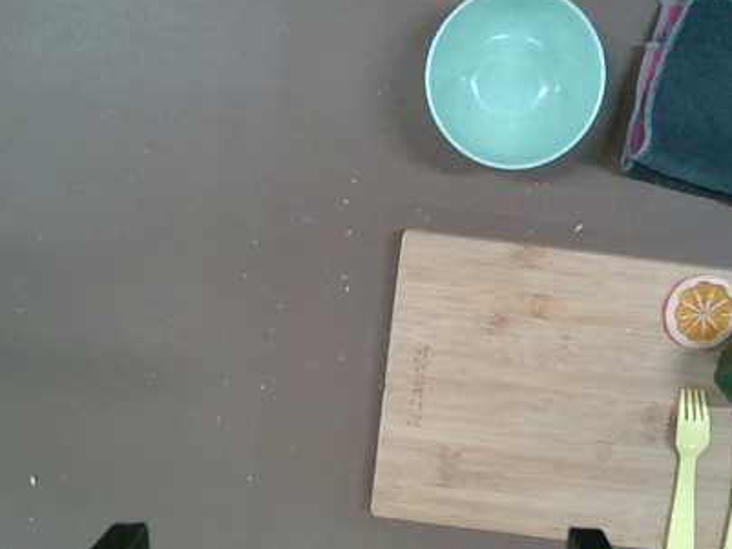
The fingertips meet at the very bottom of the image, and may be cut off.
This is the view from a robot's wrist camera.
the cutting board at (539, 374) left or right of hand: Right.
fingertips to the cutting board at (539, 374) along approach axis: 385mm.
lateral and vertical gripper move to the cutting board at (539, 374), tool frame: 114mm right and 54mm down.
